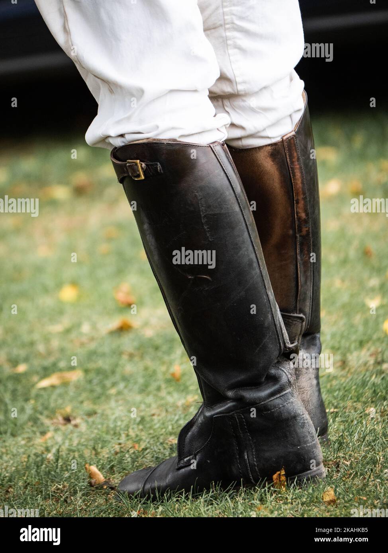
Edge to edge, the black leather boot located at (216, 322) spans 0.13 m.
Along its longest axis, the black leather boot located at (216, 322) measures 0.44 m.
